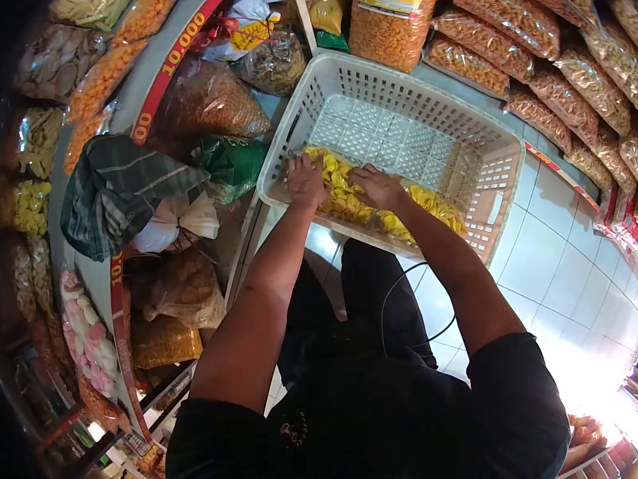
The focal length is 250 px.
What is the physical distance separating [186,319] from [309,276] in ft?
1.320

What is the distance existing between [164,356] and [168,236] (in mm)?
423

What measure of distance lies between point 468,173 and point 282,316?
715mm

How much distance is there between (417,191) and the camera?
608 mm

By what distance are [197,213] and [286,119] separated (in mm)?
292

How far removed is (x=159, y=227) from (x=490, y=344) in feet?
1.927

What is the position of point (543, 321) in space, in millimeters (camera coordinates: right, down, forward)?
(982, 378, 700)

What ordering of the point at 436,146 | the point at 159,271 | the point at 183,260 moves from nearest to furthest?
the point at 159,271, the point at 183,260, the point at 436,146

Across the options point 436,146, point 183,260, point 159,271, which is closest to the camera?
point 159,271

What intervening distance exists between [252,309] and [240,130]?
464mm

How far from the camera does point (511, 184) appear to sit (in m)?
0.461

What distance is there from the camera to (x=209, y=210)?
0.464 meters

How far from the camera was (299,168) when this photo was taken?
22.05 inches

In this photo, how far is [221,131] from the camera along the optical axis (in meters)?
0.509

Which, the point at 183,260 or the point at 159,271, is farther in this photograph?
the point at 183,260

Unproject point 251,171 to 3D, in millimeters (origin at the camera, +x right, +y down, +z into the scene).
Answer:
(-152, -149, 514)

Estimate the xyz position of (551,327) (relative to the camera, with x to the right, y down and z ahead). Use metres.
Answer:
(1.049, 0.420, 0.683)

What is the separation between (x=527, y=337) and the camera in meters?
0.200

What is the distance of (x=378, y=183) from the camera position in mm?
524

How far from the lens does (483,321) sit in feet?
0.790

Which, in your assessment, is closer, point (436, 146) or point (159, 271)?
point (159, 271)

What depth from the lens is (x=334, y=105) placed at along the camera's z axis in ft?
2.335
